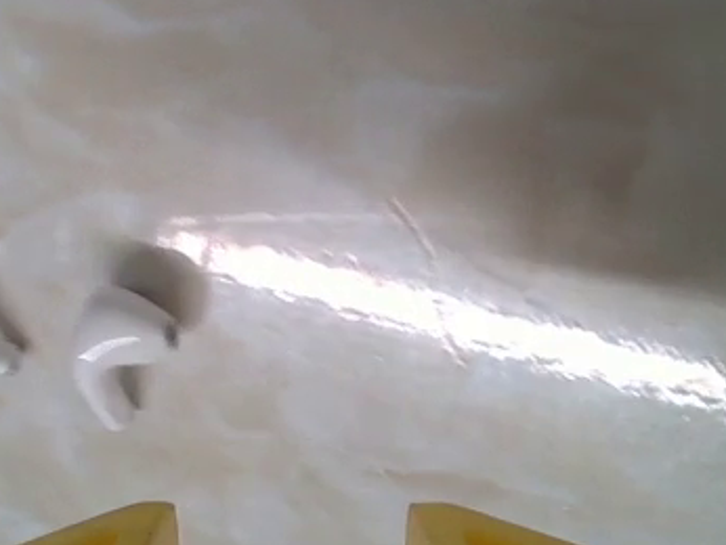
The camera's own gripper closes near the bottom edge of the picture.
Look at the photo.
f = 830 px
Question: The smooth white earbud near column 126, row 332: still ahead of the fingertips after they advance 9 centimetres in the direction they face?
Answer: Nope

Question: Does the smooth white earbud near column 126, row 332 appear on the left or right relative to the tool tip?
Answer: Left

